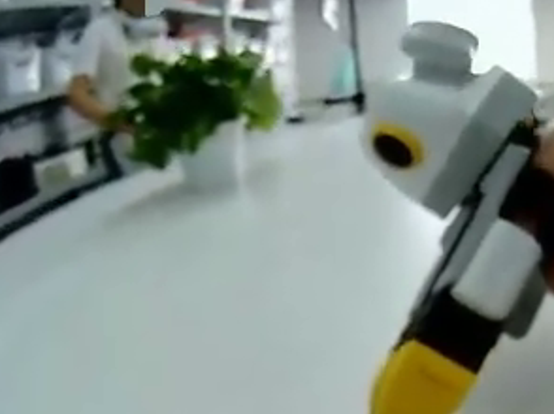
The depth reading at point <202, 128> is 749 millimetres.
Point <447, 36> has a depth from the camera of 159 millimetres.
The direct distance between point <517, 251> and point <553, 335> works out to 157 millimetres.
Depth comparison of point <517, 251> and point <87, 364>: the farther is point <87, 364>.
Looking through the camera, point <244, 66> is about 783 millimetres away.
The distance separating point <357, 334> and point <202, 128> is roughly 572 millimetres.
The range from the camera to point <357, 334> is 271 millimetres.
